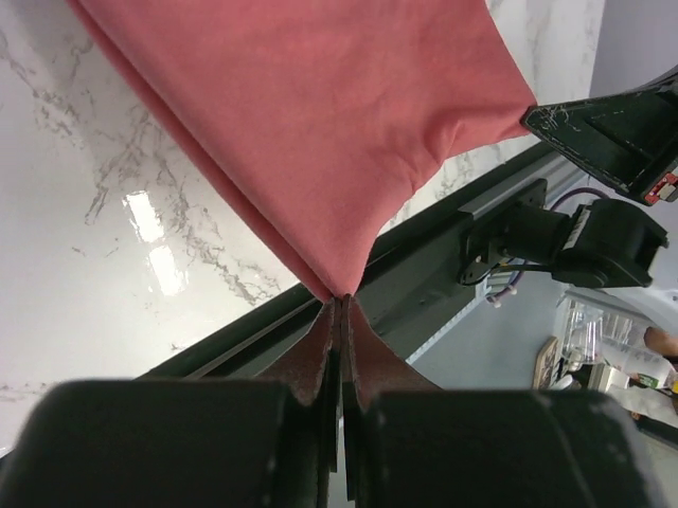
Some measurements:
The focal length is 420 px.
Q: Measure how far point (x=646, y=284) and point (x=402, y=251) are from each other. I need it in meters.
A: It comes to 0.238m.
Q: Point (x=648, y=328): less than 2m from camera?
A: Yes.
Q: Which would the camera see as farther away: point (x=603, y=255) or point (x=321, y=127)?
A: It would be point (x=603, y=255).
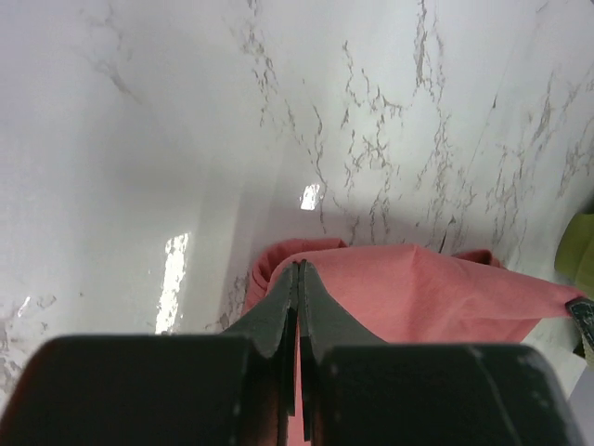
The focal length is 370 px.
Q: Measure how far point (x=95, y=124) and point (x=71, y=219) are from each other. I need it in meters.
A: It comes to 0.038m.
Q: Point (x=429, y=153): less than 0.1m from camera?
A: No.
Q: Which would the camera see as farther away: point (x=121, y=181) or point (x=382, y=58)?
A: It would be point (x=382, y=58).
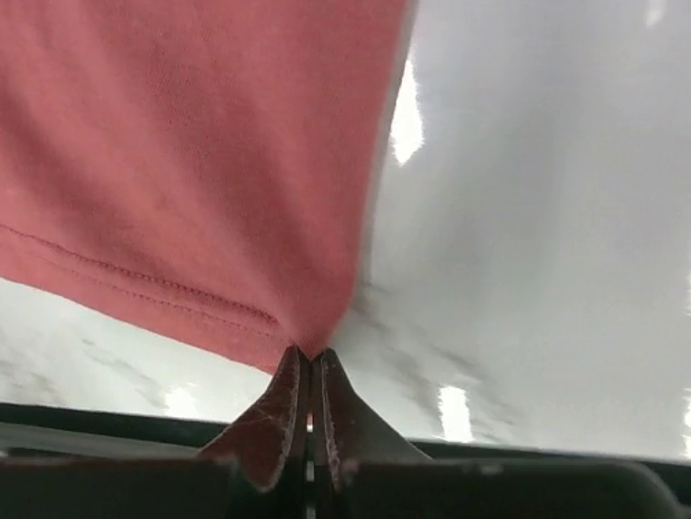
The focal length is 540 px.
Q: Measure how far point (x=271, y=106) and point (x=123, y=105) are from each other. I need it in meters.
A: It comes to 0.044m.
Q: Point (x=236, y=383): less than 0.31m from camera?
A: Yes.
